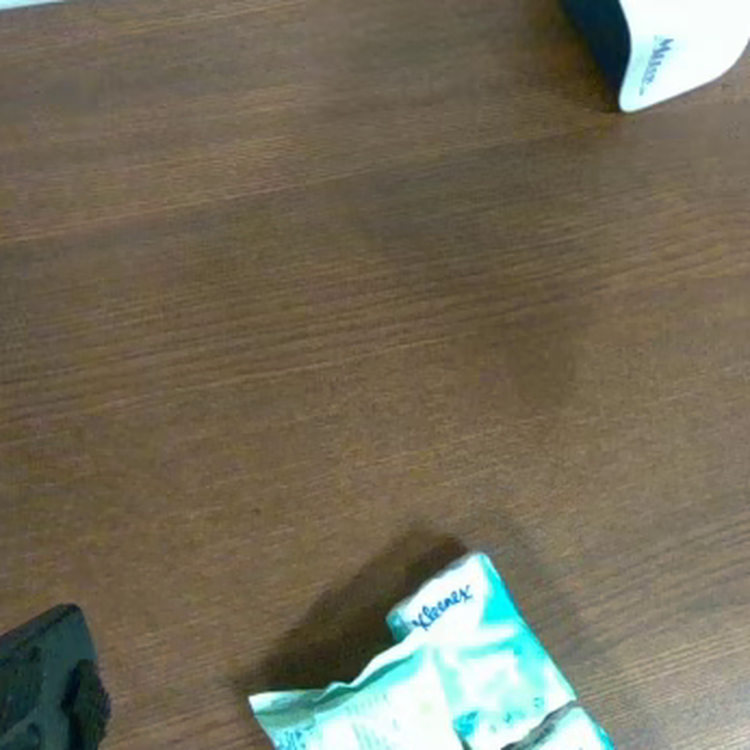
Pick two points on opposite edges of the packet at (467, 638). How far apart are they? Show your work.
Physical size: about 7.5 cm
Edges: (431, 582), (528, 732)
Apparent size = sqrt((528 - 431)^2 + (732 - 582)^2) = 179 px
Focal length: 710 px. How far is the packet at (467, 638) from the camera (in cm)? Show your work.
Depth = focal length * physical size / apparent size = 710 * 7.5 / 179 = 29.7 cm
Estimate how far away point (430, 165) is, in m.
0.398
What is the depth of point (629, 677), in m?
0.333
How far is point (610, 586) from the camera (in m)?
0.343
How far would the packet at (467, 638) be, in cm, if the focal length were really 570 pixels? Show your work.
Depth = focal length * physical size / apparent size = 570 * 7.5 / 179 = 23.9 cm
